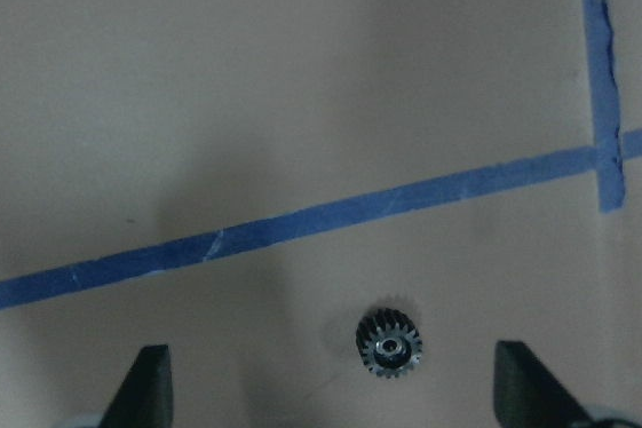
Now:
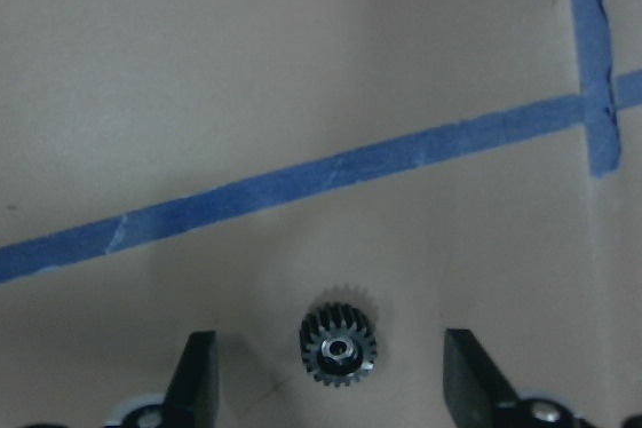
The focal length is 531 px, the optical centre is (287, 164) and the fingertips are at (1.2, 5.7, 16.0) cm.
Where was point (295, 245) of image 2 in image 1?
[358, 260]
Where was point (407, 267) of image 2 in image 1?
[448, 281]
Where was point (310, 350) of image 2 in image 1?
[368, 347]
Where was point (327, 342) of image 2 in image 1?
[381, 341]
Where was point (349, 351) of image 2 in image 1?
[398, 349]
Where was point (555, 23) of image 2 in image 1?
[575, 90]
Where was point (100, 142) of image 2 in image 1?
[202, 169]
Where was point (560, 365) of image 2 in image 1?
[570, 368]
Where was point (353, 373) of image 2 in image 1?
[402, 367]
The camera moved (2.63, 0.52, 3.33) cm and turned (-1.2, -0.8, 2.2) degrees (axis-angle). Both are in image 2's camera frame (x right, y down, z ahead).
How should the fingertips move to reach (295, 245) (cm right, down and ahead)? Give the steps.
Match in image 1: (358, 260)
Lens distortion: small
Without the rotation = (358, 260) rotated by (1.2, 0.8, -2.2) degrees = (369, 246)
Parallax in x = 369 - 295 = 74 px
Pixels from centre = 369 - 287 = 82 px
Depth = (focal length * move right - pixels from centre * move ahead) / parallax = (531 * 2.63 - 82 * 3.33) / 74 = (1396.53 - 273.06) / 74 = 1123.47 / 74 = 15.2 cm
Right of the camera = (x - centre x) * depth / focal length = (295 - 287) * 15.2 / 531 = 0.2 cm
Down from the camera = (y - centre y) * depth / focal length = (245 - 164) * 15.2 / 531 = 2.3 cm
Offset = (right, down, depth) - fingertips = (0.2, 2.3, 15.2) - (1.2, 5.7, 16.0) = (-1.0, -3.4, -0.8) cm
If I closed now, would that point be between the fingertips? no
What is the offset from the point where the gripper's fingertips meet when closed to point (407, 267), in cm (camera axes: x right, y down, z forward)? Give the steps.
Match in image 1: (448, 281)
Lens distortion: small
Without the rotation = (448, 281) rotated by (1.2, 0.8, -2.2) degrees = (460, 263)
Parallax in x = 460 - 407 = 53 px
Pixels from centre = 460 - 287 = 173 px
Depth = (focal length * move right - pixels from centre * move ahead) / parallax = (531 * 2.63 - 173 * 3.33) / 53 = (1396.53 - 576.09) / 53 = 820.44 / 53 = 15.5 cm
Right of the camera = (x - centre x) * depth / focal length = (407 - 287) * 15.5 / 531 = 3.5 cm
Down from the camera = (y - centre y) * depth / focal length = (267 - 164) * 15.5 / 531 = 3.0 cm
Offset = (right, down, depth) - fingertips = (3.5, 3.0, 15.5) - (1.2, 5.7, 16.0) = (2.3, -2.7, -0.5) cm
If I closed now, would that point be between the fingertips? no
